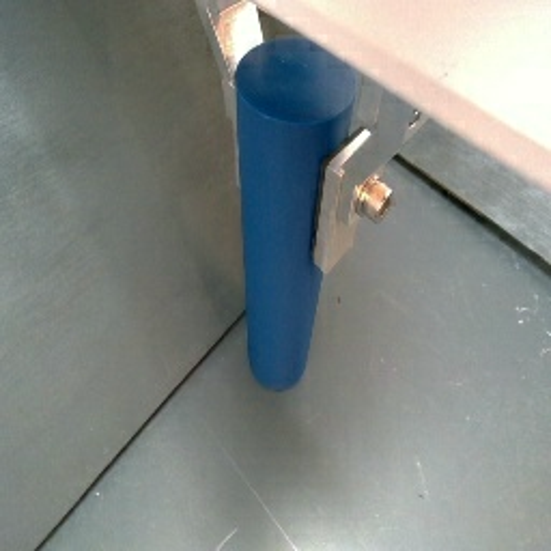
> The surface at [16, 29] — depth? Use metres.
0.157 metres or so.
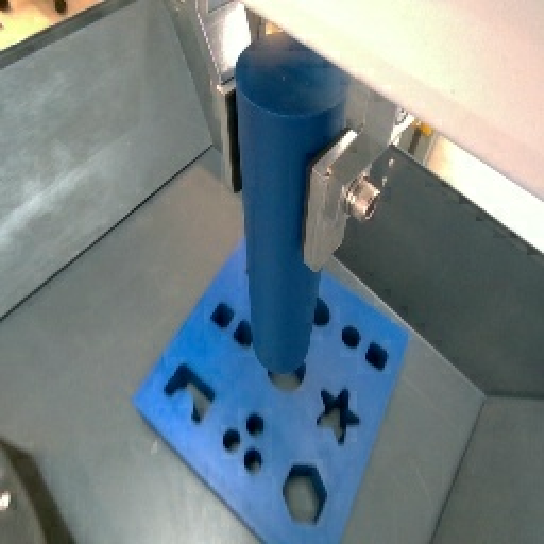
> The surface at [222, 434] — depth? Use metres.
0.339 metres or so.
